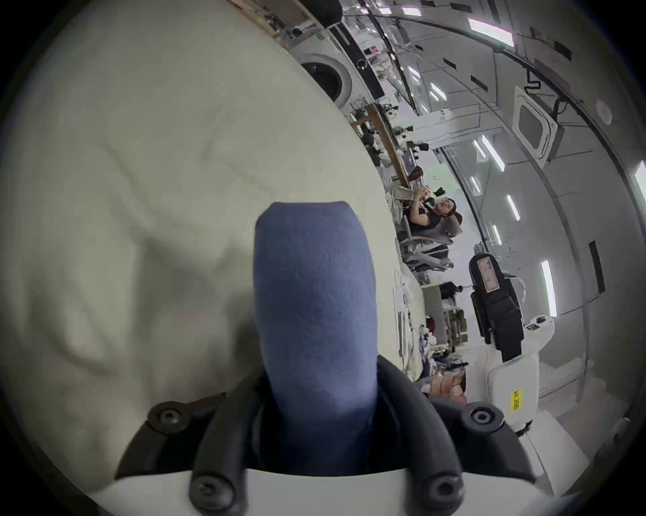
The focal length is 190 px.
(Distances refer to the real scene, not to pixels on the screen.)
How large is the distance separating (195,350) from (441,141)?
7.494m

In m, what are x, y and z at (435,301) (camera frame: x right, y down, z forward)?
(2.079, 0.797, 3.119)

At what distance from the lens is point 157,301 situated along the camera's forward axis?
0.272ft

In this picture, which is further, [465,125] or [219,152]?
[465,125]

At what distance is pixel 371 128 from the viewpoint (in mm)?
4745

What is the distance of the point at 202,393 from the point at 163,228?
0.109 metres

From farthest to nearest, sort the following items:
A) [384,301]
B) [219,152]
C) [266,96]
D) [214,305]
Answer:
[384,301]
[266,96]
[219,152]
[214,305]

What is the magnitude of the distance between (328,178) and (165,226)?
1.033 feet

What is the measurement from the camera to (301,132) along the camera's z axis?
30.8cm

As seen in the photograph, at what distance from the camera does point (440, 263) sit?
2038 millimetres

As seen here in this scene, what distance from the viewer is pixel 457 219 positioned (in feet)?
5.076

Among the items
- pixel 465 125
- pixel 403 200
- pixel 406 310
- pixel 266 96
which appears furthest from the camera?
pixel 465 125

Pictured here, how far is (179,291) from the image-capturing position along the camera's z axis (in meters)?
0.097

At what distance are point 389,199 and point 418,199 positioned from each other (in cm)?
26.9

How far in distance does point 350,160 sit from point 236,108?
18.99 inches

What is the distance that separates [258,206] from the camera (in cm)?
17.5

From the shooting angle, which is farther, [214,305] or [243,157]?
[243,157]

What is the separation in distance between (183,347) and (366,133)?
18.134 ft

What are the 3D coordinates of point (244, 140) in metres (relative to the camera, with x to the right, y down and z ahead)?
(-0.086, -0.130, 0.173)

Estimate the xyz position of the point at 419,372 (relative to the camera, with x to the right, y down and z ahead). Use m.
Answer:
(0.978, 1.152, 1.565)

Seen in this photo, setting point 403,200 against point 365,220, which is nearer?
point 365,220

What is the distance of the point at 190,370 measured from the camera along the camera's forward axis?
0.284ft

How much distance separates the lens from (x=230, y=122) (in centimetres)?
15.8
